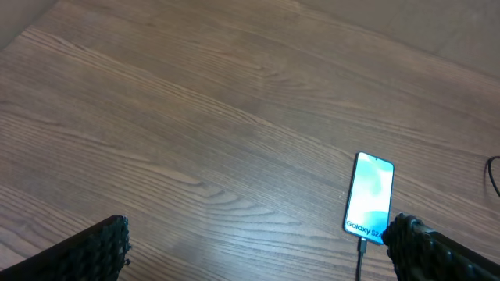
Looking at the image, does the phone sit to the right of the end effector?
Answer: yes
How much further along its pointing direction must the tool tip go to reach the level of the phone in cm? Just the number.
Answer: 28.5
